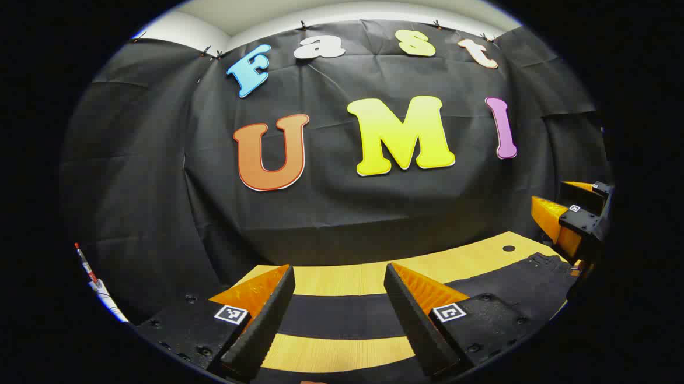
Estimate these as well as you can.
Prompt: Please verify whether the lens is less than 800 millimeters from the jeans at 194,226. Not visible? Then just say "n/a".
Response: n/a

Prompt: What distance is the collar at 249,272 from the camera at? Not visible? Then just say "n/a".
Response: n/a

Prompt: How far away from the viewer does the spot at 453,110 sit?
Response: approximately 499 millimeters

